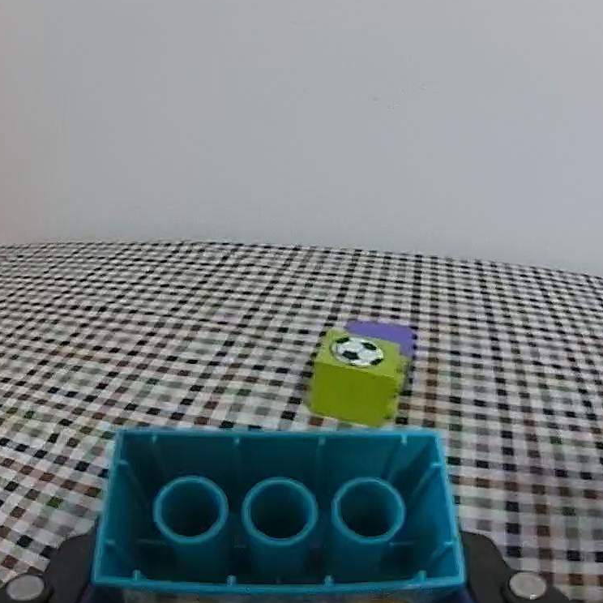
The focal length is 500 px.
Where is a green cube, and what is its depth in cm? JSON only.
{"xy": [360, 374], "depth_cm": 21.9}
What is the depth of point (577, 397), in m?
0.24
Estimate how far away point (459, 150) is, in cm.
36.1
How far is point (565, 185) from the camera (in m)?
0.35
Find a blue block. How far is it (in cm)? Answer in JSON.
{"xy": [220, 527], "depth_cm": 8.4}
